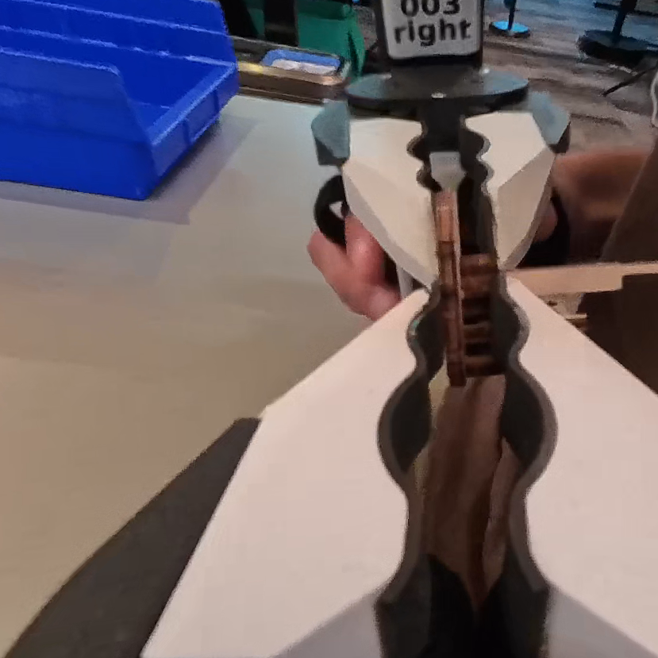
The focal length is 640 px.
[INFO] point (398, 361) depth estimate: 10.8 cm
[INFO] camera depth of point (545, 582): 6.6 cm
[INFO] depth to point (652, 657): 5.6 cm
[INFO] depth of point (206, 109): 60.3 cm
